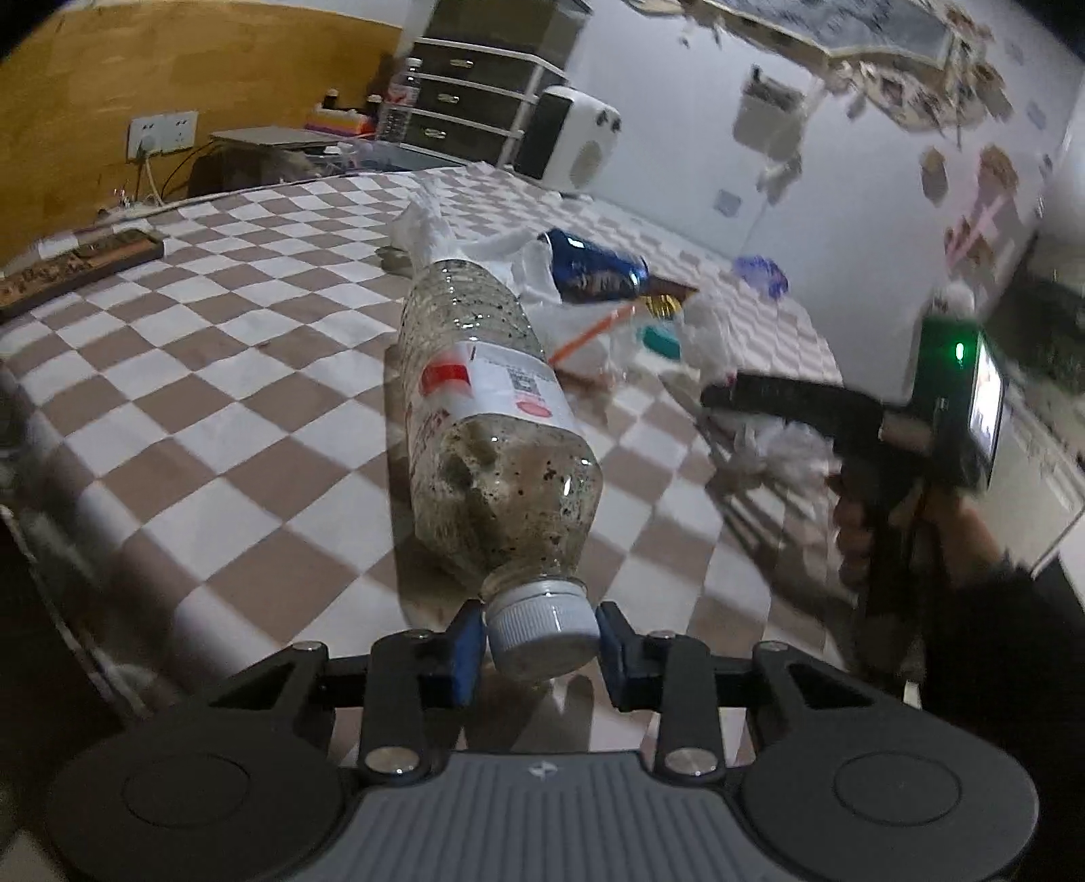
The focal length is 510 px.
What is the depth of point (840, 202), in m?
0.841
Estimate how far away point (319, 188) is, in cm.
49.0
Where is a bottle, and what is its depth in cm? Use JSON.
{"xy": [485, 408], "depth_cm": 15.2}
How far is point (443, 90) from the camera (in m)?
0.837
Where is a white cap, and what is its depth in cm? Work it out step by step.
Location: (540, 635)
Endpoints: (489, 643), (594, 617)
Span in the image = √((594 − 489)² + (643 − 617)²) = 108 px
Real span ≈ 2.6 cm
Distance from the camera = focal length × real span ÷ span in the image = 510 × 2.6 ÷ 108 = 12.3 cm
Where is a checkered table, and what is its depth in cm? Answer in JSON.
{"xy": [224, 380], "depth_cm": 22.2}
